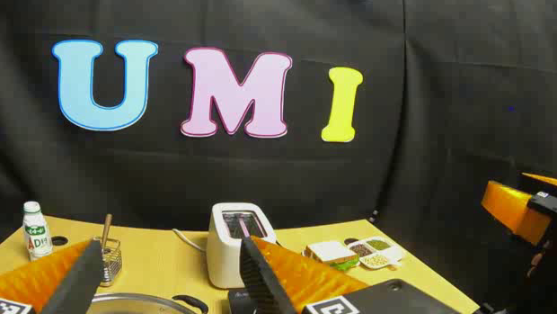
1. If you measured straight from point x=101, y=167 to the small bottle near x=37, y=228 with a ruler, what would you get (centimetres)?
38.9
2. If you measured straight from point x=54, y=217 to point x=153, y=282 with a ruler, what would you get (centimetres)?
46.6
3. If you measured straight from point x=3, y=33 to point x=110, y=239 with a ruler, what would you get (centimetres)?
84.9
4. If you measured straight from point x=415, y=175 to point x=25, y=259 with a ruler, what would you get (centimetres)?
148.9
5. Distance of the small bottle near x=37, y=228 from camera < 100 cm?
Yep
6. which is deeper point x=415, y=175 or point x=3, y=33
point x=415, y=175
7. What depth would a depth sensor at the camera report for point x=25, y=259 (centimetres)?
47.7
